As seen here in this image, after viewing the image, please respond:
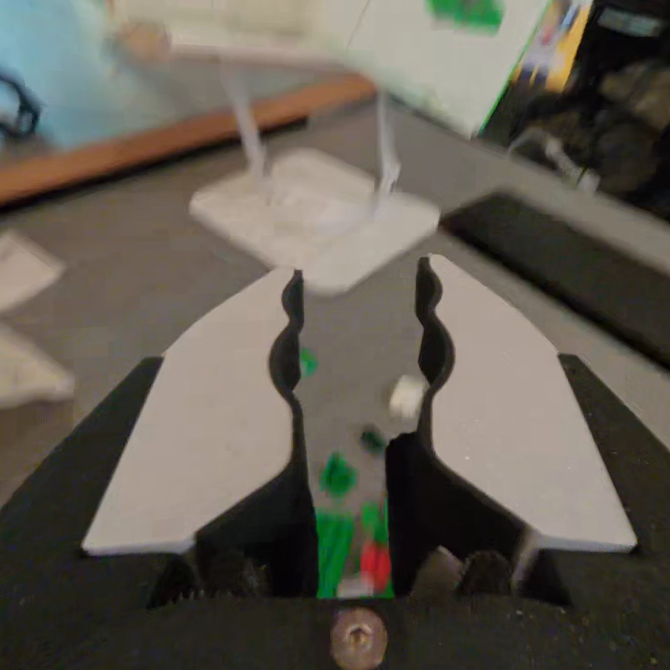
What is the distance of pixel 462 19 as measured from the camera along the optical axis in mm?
284

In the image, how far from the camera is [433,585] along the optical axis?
0.242m

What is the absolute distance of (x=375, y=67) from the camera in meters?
0.292

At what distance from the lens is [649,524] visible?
63 millimetres

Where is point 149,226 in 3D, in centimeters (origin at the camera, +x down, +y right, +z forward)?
(-11.0, -17.9, 49.0)

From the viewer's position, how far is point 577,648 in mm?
50

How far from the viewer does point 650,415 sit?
0.305 metres

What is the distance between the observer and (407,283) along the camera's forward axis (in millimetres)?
410

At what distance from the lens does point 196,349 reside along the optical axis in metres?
0.097

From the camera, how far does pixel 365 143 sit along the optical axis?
600 millimetres
